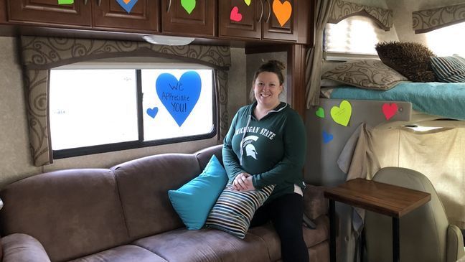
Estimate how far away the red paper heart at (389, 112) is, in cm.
253.2
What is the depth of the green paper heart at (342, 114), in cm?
281.7
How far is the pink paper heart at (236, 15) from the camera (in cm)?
245.5
